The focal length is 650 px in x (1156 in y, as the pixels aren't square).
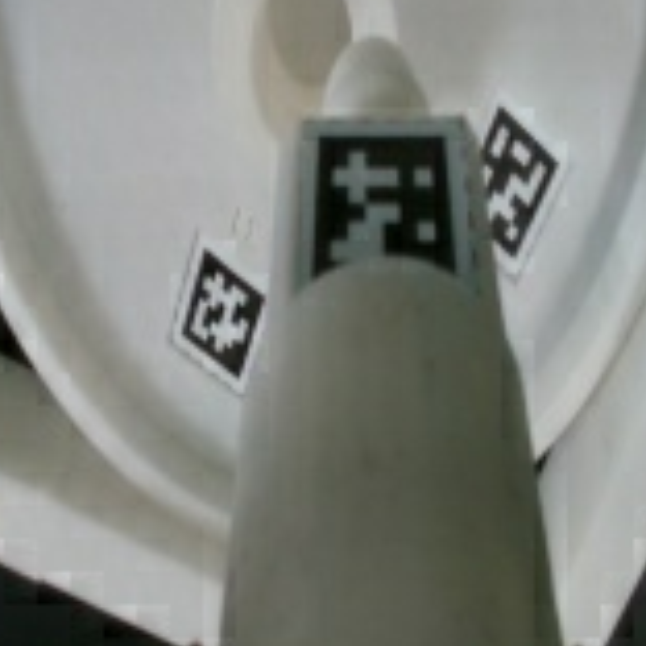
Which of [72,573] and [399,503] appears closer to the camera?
[399,503]

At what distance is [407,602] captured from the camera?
66 millimetres

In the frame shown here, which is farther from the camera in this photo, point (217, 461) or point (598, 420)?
point (217, 461)

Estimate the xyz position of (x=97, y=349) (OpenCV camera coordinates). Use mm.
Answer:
(-69, 5, 203)

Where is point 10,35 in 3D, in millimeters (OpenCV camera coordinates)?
(-82, -42, 177)

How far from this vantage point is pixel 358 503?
0.233 feet

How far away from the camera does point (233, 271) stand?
197mm

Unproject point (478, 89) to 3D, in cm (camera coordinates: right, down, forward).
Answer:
(4.2, -3.5, 17.5)

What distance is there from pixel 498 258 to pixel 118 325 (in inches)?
4.55

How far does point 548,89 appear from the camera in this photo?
17.4cm

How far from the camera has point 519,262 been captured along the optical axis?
7.48 inches

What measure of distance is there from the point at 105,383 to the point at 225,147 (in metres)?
0.06

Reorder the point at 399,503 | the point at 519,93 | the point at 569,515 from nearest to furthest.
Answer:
the point at 399,503
the point at 519,93
the point at 569,515

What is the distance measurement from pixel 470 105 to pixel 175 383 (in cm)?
10.2

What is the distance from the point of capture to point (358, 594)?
0.218ft

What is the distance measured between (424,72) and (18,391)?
141 millimetres

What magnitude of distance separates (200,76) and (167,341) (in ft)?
0.17

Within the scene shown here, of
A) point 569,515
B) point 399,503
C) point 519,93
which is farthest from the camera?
point 569,515

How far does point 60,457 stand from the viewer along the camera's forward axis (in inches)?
8.30

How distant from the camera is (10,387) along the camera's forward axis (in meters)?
0.21

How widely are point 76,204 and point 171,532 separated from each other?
0.212 feet

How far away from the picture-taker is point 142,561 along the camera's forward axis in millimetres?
208

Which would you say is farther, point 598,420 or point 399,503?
point 598,420
